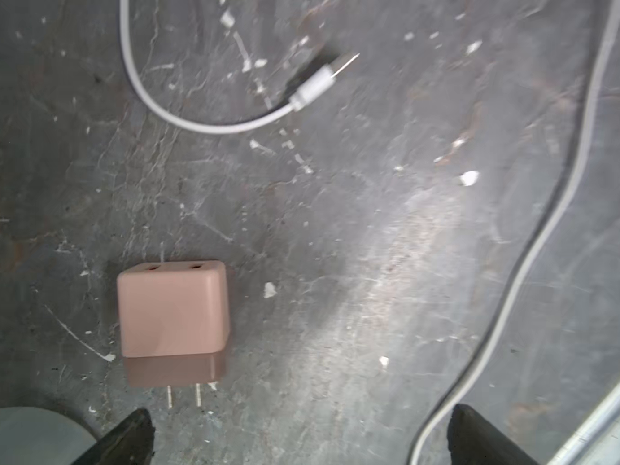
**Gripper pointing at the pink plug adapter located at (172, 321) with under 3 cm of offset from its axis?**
no

